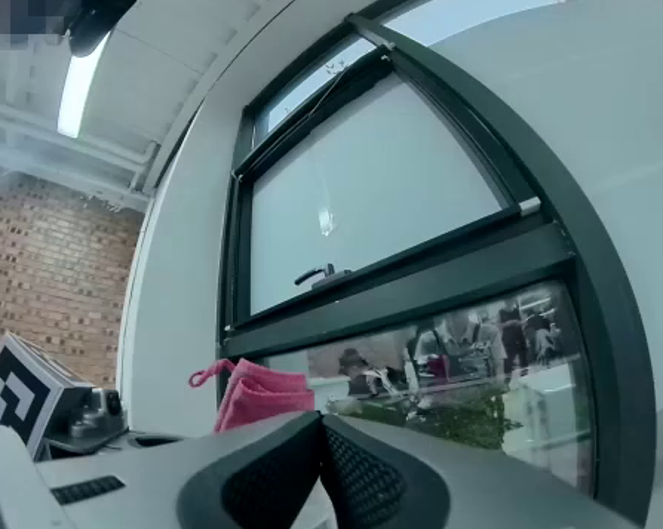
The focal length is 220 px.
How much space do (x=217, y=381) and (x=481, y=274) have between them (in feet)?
2.502

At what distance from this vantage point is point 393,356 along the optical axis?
18.16 inches

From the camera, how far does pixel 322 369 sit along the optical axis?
56.8 cm

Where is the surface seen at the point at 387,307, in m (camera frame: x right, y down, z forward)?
(0.099, 0.073, 0.378)

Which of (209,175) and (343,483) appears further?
(209,175)

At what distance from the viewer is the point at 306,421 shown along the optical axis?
8.4 centimetres

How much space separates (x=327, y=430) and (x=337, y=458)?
1.4 centimetres

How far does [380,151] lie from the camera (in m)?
0.605

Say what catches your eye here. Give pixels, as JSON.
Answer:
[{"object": "glass", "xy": [475, 359]}, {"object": "cloth", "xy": [251, 394]}]

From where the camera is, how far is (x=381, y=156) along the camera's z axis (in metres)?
0.597

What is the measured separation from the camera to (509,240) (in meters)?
0.288

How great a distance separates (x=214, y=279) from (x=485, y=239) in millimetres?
812

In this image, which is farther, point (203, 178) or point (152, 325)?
point (203, 178)

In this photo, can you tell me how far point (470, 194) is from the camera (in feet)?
1.381

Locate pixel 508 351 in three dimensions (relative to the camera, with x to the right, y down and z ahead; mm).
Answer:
(328, 148, 329)

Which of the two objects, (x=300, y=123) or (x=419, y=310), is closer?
(x=419, y=310)

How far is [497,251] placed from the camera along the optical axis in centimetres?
29.5

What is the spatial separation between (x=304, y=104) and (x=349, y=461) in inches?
38.37
